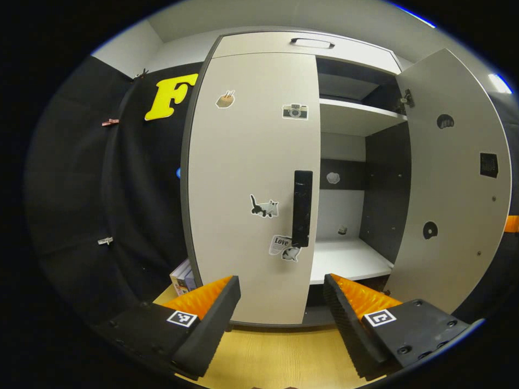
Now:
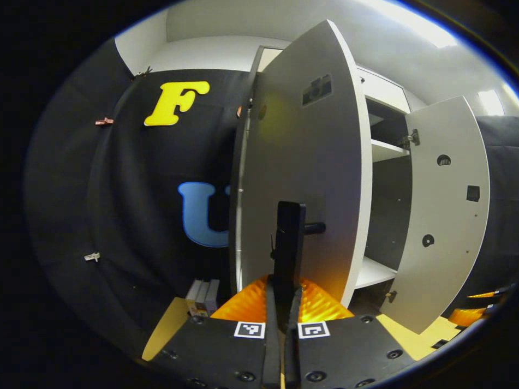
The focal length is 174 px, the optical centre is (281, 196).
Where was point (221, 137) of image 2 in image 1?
hidden
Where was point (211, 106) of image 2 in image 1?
hidden
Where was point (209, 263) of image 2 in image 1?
hidden
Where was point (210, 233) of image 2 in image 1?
hidden
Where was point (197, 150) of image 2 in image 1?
hidden
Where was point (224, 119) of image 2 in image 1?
hidden
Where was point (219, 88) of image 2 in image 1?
hidden
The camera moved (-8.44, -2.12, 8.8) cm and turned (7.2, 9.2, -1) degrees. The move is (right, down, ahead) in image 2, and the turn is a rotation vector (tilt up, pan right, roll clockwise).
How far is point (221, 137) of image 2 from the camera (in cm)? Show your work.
In image 1: hidden, so can't triangulate
Depth by eye ~ 61.1 cm
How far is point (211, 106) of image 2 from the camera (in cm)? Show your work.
In image 1: hidden, so can't triangulate
Depth by eye ~ 59.5 cm
